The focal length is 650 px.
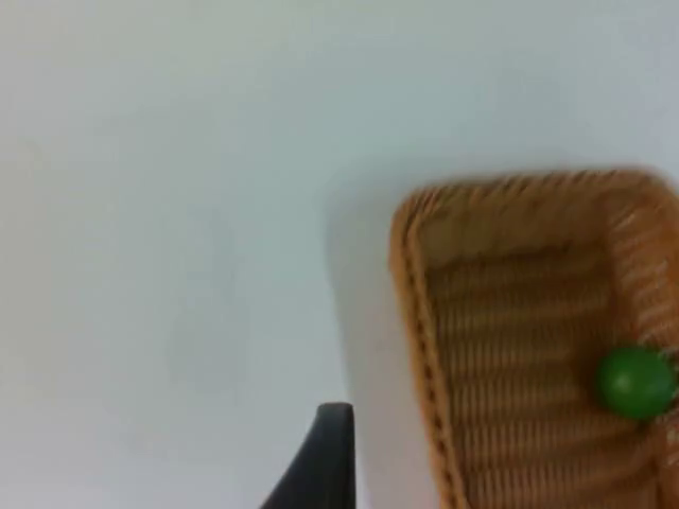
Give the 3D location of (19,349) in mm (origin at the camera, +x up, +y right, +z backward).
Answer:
(-46, -179, -363)

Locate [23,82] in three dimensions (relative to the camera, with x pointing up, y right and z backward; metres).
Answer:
(0.113, -0.195, -0.401)

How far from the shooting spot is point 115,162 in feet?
1.31

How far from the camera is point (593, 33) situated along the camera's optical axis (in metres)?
0.50

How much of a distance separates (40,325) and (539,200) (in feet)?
0.99

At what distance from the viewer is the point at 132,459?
358mm

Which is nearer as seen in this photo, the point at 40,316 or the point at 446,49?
the point at 40,316

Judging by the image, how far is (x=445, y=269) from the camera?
0.41 meters

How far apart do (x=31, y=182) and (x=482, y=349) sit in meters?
0.29

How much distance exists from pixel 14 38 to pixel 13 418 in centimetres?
23.1

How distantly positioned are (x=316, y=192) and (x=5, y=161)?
185 mm

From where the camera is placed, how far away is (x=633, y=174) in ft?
1.30

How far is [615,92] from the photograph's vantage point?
0.49 metres

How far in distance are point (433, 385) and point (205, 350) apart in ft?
0.44

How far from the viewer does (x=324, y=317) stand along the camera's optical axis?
0.40 meters

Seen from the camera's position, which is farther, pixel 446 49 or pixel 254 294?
pixel 446 49

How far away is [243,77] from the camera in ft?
1.42

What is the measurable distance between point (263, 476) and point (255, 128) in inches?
8.50

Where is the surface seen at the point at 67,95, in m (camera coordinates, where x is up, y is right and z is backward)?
(0.105, -0.170, -0.405)

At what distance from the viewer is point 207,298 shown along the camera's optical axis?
390 millimetres
